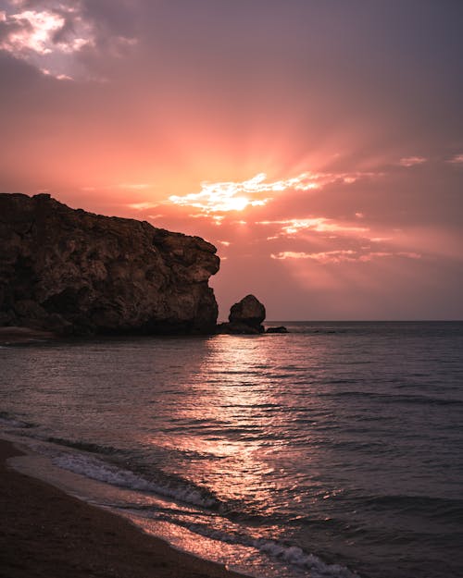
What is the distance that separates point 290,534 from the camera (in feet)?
25.6

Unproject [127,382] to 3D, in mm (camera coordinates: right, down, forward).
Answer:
(-5743, 5156, 28062)

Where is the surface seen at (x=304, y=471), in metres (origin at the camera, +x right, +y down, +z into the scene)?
(1.60, 4.02, 11.23)

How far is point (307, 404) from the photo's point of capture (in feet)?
68.7

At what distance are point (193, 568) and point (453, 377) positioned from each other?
2907 centimetres

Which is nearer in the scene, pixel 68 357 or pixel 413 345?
pixel 68 357

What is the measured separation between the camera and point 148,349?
201 ft

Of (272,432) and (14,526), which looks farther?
(272,432)

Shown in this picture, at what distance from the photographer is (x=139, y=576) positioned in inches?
207

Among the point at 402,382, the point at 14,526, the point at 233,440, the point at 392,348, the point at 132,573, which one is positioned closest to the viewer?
the point at 132,573

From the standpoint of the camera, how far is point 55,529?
6.56 m

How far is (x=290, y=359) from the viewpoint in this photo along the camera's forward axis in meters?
49.5

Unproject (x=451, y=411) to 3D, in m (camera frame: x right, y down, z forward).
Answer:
(8.14, 4.56, 18.84)

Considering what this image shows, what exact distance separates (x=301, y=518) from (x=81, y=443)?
7.26 meters

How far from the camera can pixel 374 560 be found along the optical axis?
22.8 ft

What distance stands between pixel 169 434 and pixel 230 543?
768 cm

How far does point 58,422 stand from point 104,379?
13.0m

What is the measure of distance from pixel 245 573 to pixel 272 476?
465cm

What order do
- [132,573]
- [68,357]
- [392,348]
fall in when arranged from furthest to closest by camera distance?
[392,348] > [68,357] > [132,573]

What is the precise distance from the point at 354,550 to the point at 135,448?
23.3 feet

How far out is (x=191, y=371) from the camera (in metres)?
36.2

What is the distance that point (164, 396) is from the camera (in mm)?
23078

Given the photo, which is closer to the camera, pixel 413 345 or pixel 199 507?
pixel 199 507
